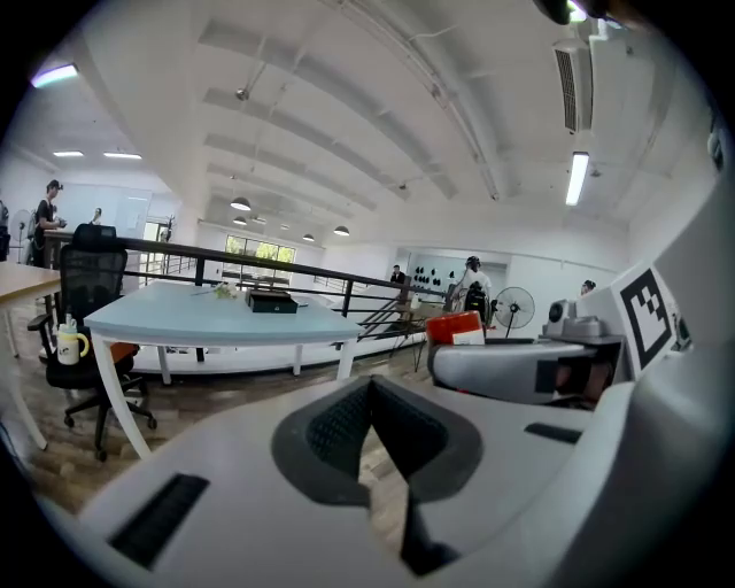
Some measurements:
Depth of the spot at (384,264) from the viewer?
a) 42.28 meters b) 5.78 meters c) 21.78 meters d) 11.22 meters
b

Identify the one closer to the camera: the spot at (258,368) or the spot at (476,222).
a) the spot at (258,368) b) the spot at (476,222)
a

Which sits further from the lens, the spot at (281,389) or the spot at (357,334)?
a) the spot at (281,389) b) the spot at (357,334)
a

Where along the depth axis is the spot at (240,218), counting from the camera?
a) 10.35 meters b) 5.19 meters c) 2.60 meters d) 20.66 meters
b

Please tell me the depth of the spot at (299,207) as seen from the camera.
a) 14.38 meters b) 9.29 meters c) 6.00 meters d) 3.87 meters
c

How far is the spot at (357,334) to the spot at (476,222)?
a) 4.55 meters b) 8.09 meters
a

